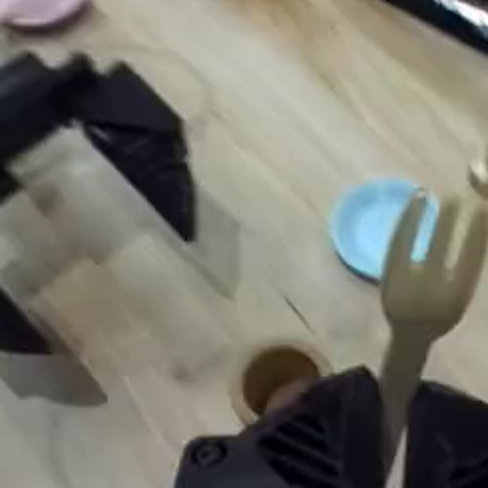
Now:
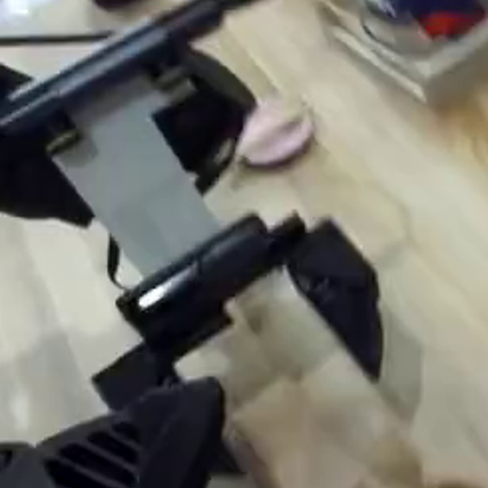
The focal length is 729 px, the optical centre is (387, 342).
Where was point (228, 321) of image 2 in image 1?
[11, 188]
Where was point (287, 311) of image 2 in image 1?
[82, 186]
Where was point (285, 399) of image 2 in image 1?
[88, 283]
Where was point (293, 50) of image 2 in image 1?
out of view
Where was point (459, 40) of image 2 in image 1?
out of view
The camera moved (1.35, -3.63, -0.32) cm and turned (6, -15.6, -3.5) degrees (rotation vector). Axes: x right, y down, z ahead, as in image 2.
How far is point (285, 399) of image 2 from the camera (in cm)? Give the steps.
Same point in image 1: (88, 283)
Lens distortion: small
Corrected for the turn = (88, 283) rotated by (-6, 15.6, 3.5) degrees = (304, 350)
Parallax in y = 350 - 399 = -49 px
Pixels from centre = 350 - 342 = 8 px
Depth = (focal length · move down - pixels from centre · move ahead) / parallax = (729 · (-3.63) - 8 · (-0.32)) / (-49) = (-2646.27 - (-2.56)) / (-49) = -2643.71 / (-49) = 54.0 cm
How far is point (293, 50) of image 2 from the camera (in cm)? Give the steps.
Same point in image 1: out of view, so can't triangulate
Estimated depth ≈ 75.4 cm
